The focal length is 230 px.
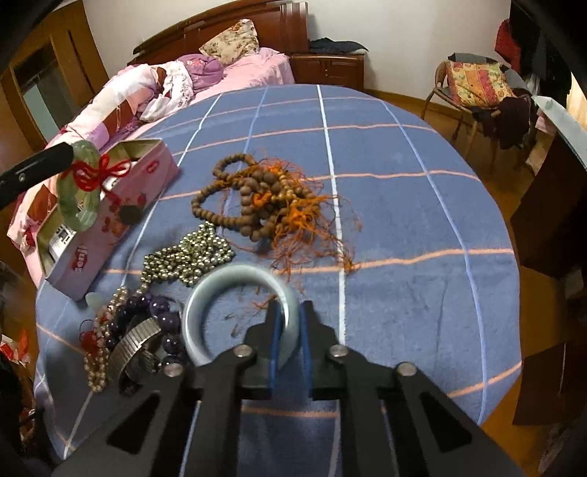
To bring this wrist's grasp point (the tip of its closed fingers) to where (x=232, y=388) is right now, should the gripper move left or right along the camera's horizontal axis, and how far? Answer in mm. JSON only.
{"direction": "left", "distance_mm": 17}

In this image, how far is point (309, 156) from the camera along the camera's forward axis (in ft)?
0.679

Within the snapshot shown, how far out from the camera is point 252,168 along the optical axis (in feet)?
0.652

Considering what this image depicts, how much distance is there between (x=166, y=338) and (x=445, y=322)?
6.56 inches

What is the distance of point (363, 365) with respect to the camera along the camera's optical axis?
0.069 meters

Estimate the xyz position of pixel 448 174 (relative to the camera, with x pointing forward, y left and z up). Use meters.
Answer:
(0.164, -0.156, 0.073)

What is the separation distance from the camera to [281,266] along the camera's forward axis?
148mm

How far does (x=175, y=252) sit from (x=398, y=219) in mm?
172

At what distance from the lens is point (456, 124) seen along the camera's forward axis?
121.5 cm

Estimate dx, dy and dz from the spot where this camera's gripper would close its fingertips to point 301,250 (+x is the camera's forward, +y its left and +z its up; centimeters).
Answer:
(2.3, -0.9, 3.7)

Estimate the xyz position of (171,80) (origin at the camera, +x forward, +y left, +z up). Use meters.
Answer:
(0.779, 0.579, 0.857)

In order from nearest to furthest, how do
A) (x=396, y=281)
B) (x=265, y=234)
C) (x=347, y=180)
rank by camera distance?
(x=396, y=281) → (x=265, y=234) → (x=347, y=180)

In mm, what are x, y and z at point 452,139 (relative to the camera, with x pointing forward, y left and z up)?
(1116, -1176, 788)

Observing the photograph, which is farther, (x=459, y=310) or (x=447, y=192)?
(x=447, y=192)

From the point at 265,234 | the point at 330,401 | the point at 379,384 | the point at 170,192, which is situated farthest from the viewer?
the point at 170,192

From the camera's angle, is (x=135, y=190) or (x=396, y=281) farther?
(x=135, y=190)

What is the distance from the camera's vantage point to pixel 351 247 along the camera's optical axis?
0.480 ft

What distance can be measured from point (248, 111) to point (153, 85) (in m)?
0.981

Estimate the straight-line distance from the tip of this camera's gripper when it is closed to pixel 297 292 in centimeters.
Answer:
1.5

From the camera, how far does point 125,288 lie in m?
0.153

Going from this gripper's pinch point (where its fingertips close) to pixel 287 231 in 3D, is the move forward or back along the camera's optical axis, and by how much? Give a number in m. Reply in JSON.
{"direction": "forward", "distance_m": 0.028}

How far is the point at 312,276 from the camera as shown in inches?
5.54

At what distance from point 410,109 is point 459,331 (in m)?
2.014

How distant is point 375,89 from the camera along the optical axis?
1485 millimetres

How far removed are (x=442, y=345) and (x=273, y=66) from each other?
153.9 centimetres

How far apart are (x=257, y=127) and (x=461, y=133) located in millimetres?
1777

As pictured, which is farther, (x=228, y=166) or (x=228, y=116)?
(x=228, y=116)
